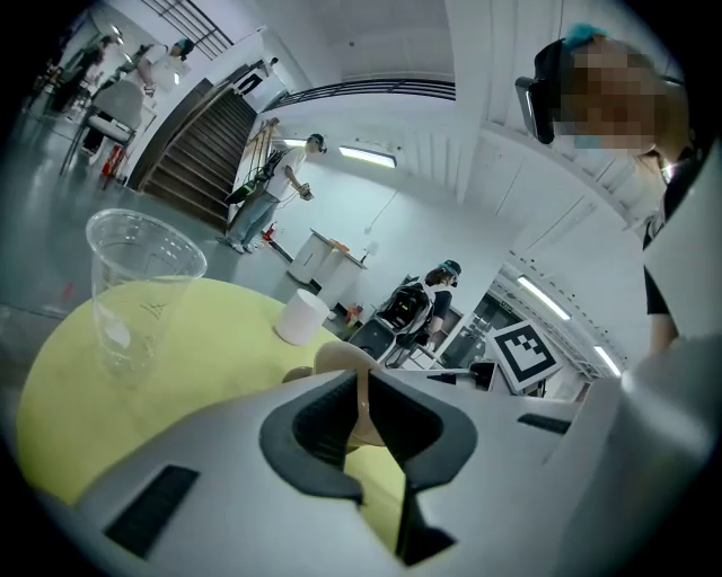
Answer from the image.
Measured from the camera, is the point at (485, 387) farther than the point at (348, 162)? True or false?
False
Is the separation between the point at (384, 274) and the camera under 4 m? True or false?
True
How far is the point at (451, 356) to the point at (384, 274)?
3.07 m
Is the separation between the point at (451, 356) and the camera under 8 m? True or false?
True
Please tell me the depth of the point at (459, 246) as seen from the camera.
2.15 m
Compare the point at (500, 369) with the point at (477, 206): which one is closer to the camera?
The point at (500, 369)
